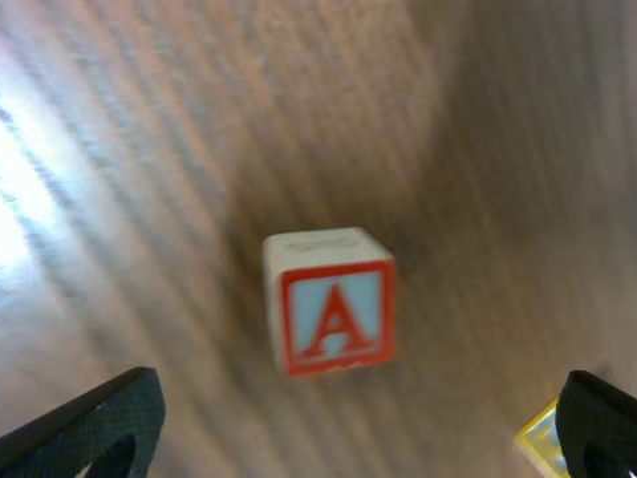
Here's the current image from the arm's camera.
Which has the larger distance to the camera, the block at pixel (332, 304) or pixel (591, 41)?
pixel (591, 41)
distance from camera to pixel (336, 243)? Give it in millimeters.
123
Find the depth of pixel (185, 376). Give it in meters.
0.140
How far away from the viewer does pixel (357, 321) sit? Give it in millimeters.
113
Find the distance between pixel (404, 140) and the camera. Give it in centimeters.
13.3
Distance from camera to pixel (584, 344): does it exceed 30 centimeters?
no
